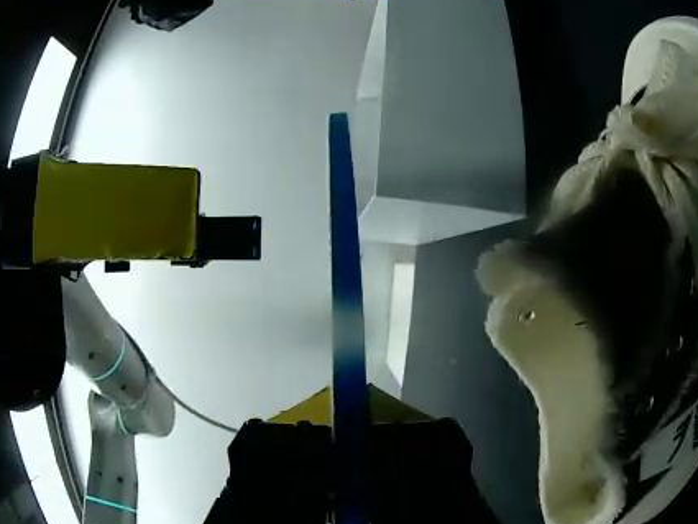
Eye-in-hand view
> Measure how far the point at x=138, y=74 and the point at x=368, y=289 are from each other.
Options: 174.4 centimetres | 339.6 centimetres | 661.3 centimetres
174.4 centimetres
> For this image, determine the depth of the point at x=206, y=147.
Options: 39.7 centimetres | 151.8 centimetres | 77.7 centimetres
151.8 centimetres
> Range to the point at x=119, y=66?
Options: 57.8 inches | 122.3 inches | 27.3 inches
57.8 inches
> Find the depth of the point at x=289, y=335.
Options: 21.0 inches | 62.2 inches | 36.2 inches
62.2 inches
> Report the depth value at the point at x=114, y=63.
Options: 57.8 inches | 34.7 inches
57.8 inches
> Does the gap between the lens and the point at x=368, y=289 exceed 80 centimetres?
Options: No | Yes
Yes
